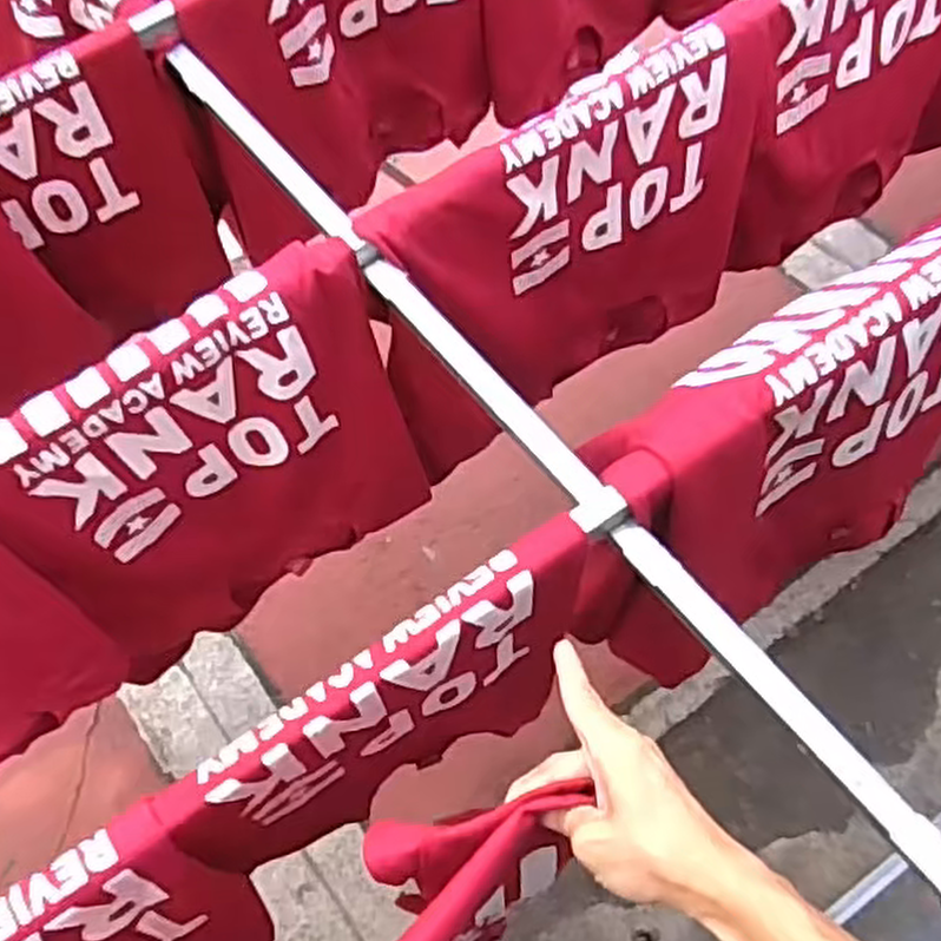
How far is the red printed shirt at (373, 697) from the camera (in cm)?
71.6
